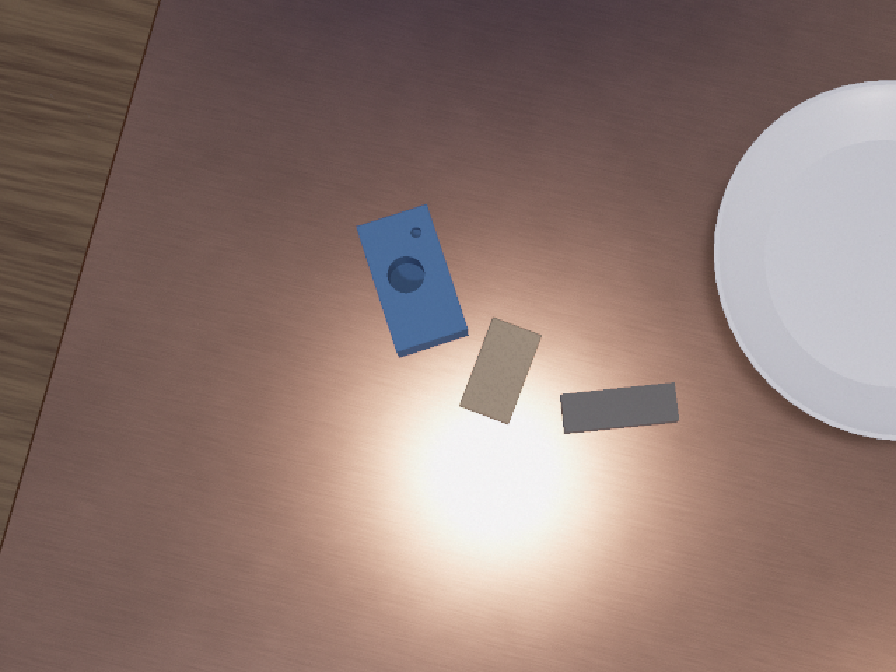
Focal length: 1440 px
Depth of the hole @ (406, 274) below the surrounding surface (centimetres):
2
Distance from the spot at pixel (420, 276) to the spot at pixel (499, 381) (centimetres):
7
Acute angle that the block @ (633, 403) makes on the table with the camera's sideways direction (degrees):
6
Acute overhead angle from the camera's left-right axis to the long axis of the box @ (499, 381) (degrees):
69
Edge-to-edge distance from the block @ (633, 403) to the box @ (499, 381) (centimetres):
2
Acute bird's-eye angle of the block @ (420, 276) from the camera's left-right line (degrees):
72
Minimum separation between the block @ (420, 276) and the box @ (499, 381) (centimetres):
1
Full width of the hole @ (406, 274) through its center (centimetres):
2
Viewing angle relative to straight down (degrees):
9
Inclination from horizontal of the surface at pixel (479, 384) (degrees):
0
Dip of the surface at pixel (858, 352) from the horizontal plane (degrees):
0
